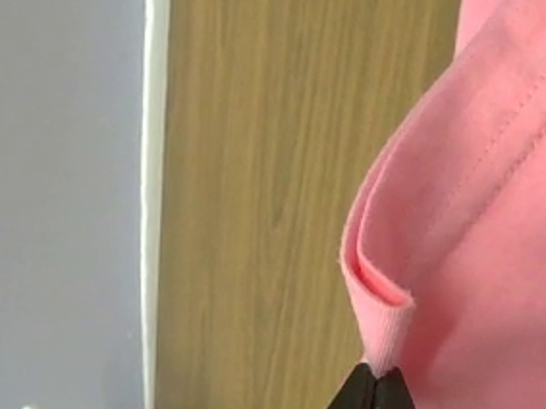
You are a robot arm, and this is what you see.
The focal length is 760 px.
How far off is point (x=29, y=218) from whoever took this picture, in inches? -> ~20 inches
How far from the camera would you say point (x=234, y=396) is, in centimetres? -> ~42 centimetres
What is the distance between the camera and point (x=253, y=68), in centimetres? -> ~36 centimetres
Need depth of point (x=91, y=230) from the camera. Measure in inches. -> ~21 inches
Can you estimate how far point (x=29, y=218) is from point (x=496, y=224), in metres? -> ~0.40 metres
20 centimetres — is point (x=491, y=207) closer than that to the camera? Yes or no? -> yes
